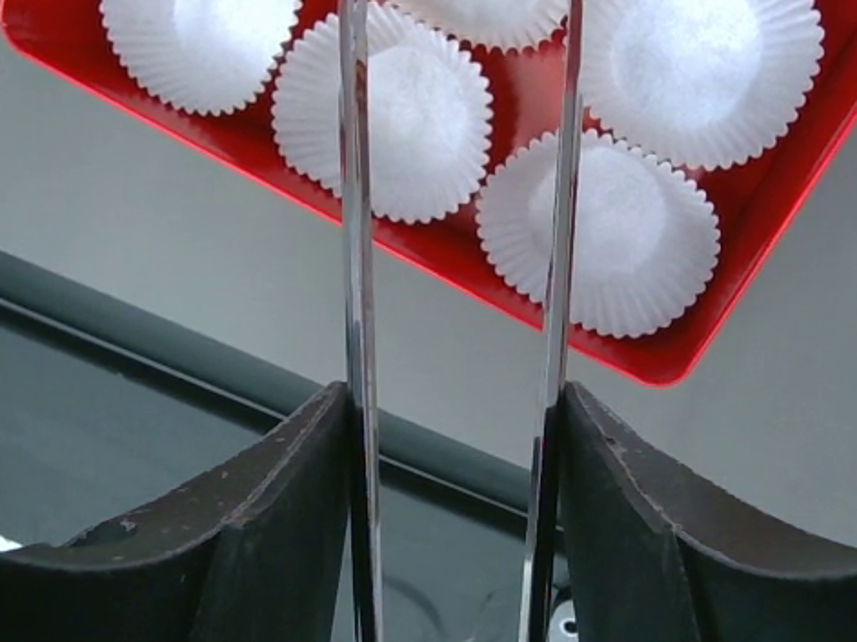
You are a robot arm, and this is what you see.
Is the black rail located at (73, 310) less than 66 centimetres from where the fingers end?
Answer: yes
